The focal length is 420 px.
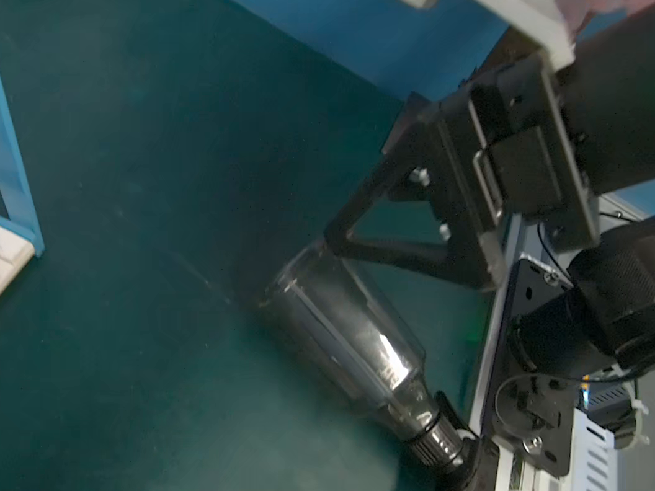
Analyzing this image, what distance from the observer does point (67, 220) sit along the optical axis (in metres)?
0.287

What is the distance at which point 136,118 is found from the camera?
0.365 meters

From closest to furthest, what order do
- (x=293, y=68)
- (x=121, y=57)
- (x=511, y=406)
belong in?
(x=511, y=406)
(x=121, y=57)
(x=293, y=68)

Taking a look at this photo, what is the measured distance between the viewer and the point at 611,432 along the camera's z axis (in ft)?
1.310

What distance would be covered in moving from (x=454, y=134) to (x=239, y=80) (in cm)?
33.2

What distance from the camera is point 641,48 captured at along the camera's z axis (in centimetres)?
17.6

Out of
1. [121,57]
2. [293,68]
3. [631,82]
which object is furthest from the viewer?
[293,68]

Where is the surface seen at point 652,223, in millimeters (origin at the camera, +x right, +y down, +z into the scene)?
(207, -12, 320)

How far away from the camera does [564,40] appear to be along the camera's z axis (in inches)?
7.29

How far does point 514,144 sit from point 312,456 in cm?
21.2

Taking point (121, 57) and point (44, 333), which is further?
point (121, 57)

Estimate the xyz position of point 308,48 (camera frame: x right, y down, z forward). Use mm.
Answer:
(-30, -228, 540)

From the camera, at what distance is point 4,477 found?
0.194m

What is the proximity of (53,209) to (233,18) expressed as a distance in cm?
33.5

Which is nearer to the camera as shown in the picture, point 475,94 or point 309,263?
point 475,94

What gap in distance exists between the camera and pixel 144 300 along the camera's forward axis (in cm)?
28.1

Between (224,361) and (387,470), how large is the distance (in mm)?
134

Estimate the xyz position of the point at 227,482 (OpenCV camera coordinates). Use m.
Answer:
(-0.064, 0.139, 0.245)

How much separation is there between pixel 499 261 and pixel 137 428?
218 mm

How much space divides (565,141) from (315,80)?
37.5 cm

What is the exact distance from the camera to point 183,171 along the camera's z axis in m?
0.356

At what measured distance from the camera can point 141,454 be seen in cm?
23.1

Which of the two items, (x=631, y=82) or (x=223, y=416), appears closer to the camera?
(x=631, y=82)
